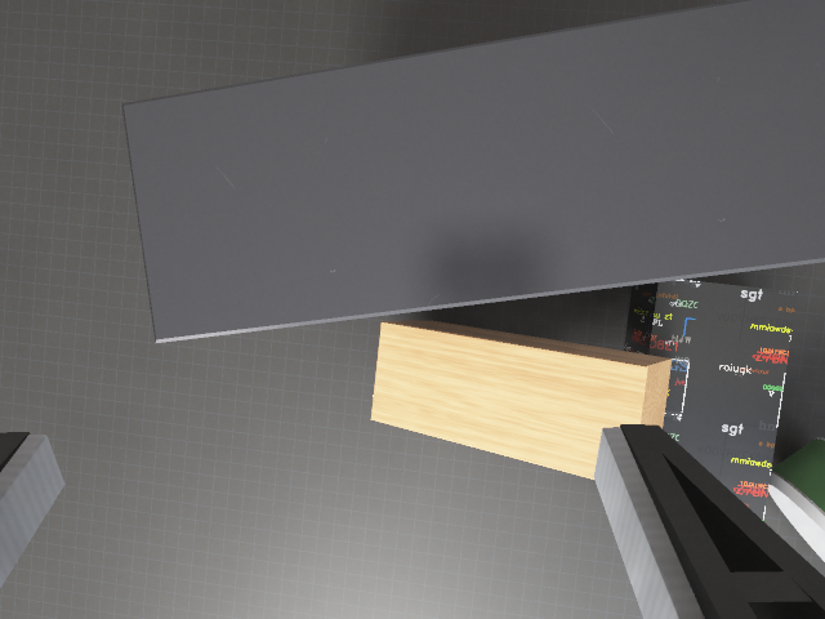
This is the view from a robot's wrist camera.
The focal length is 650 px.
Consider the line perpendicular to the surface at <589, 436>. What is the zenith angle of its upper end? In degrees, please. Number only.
26

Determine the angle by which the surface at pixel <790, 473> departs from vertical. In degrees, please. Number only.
3

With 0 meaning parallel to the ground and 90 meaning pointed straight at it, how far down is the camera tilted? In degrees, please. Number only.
83

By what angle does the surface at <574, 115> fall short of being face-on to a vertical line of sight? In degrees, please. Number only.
0

